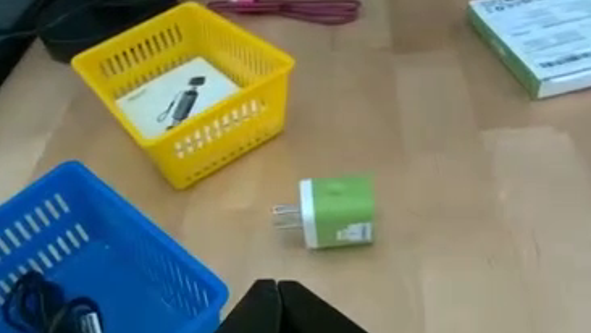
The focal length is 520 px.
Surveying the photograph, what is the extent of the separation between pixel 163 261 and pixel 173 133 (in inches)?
3.48

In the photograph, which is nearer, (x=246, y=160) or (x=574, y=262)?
(x=574, y=262)

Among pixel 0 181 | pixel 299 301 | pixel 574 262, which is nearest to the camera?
pixel 299 301

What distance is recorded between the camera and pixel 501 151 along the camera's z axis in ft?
1.119

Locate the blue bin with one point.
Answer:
(67, 290)

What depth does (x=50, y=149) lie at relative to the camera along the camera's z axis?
0.411 m

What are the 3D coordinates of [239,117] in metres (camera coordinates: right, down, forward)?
(-0.037, -0.031, 0.340)

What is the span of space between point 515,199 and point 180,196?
20.3 centimetres

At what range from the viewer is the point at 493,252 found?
0.285m

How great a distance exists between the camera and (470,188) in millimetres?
321

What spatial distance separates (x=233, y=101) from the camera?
328mm

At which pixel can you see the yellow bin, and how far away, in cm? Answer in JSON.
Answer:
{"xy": [180, 89], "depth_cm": 41.2}

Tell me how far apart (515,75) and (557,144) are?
0.071 metres

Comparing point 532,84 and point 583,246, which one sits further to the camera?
point 532,84

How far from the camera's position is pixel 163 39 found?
0.434 meters

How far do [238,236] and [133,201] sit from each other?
8.7 cm

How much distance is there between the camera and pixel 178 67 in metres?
0.444

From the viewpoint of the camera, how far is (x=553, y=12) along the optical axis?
420 mm

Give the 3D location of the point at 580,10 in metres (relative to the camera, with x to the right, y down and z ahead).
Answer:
(0.200, -0.109, 0.416)
